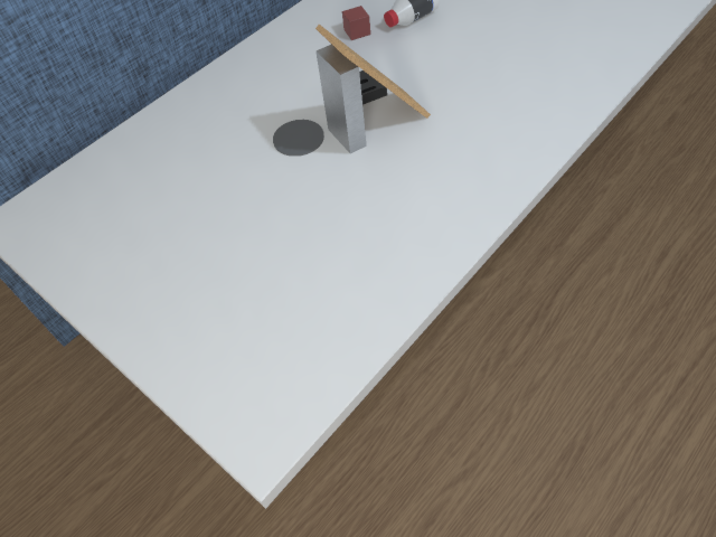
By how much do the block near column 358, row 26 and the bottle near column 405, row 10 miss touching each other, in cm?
Around 3.2 cm.
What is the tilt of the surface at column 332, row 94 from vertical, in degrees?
Around 0°.
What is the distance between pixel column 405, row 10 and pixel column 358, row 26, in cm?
Around 9.5 cm.
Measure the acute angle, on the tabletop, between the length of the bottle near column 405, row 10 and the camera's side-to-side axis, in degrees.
Around 38°.
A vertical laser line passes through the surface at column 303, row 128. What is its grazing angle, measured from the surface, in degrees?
Around 90°.
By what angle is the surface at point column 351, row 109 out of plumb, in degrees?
Around 0°.
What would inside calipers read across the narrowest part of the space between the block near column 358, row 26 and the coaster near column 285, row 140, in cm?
Around 24.3 cm.
